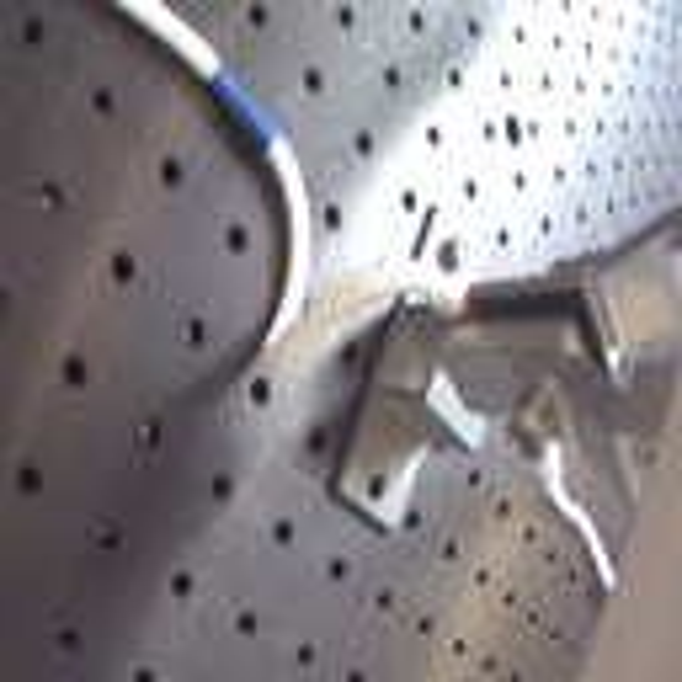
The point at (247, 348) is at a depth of 6 inches.
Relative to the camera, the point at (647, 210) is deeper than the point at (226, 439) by 6 inches.
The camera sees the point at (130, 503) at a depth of 6 inches.
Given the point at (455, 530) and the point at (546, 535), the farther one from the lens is the point at (546, 535).
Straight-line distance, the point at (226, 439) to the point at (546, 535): 7 inches.
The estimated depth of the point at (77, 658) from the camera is 5 inches.
